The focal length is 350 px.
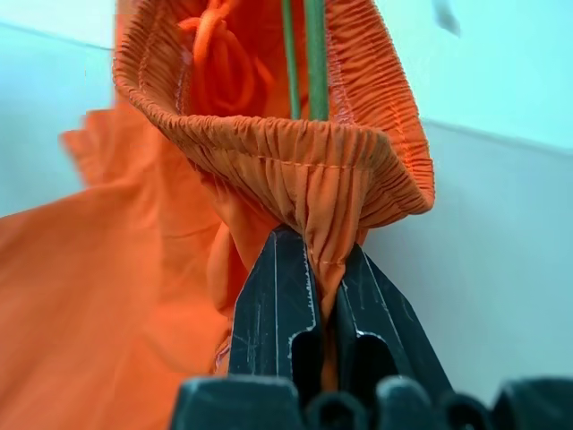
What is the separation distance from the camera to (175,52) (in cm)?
12.5

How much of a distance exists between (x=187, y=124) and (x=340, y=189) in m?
0.04

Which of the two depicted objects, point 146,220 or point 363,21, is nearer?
point 363,21

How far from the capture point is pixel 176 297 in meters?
0.18

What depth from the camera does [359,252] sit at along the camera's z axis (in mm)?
72

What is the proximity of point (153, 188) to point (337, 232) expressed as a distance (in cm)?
17.0

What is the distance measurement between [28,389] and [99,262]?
0.223 feet

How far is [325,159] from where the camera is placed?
6.4cm

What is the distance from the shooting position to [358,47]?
0.14 meters

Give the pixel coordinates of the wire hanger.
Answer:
[313, 54]

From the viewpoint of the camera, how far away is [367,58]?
0.14 m

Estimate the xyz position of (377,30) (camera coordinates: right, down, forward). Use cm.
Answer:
(3.6, -7.0, 13.5)

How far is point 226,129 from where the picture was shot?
6.9cm

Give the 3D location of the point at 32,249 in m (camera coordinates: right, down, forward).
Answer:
(-0.141, 0.020, 0.198)

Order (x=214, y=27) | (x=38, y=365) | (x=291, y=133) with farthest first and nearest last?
(x=38, y=365), (x=214, y=27), (x=291, y=133)

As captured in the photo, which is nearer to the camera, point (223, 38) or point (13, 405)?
point (223, 38)

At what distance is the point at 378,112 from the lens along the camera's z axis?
0.13 m

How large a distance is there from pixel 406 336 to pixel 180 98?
4.22 inches
